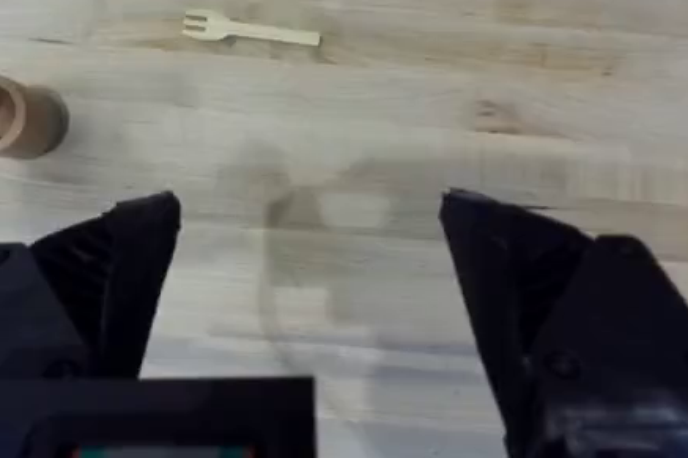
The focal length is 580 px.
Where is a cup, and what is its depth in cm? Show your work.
Pixel: (7, 115)
Edge pixels: (1, 156), (13, 80)
Span in pixels = sqrt((13 - 1)^2 + (156 - 80)^2) = 77 px
Real span ≈ 5.5 cm
Distance from the camera = focal length * real span / span in pixels = 580 * 5.5 / 77 = 41.4 cm
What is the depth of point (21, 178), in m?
0.47
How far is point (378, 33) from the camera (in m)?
0.48
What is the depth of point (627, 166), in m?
0.47
